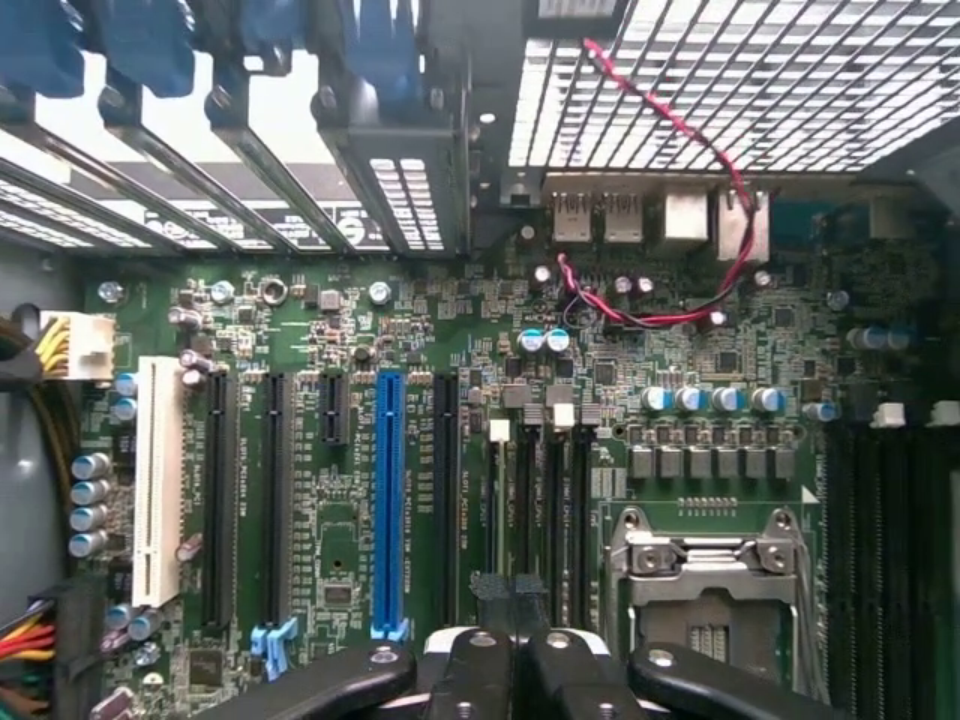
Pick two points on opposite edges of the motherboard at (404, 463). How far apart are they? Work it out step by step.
Real size: about 26.9 cm
Edges: (87, 476), (823, 446)
Apparent size = sqrt((823 - 87)^2 + (476 - 446)^2) = 737 px
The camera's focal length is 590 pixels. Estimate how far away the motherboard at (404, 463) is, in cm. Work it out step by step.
Distance from the camera = focal length * real size / apparent size = 590 * 26.9 / 737 = 21.5 cm
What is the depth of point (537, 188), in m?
0.195
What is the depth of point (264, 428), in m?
0.211
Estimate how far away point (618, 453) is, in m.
0.218
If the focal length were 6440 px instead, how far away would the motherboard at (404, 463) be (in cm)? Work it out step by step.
Distance from the camera = focal length * real size / apparent size = 6440 * 26.9 / 737 = 235.1 cm
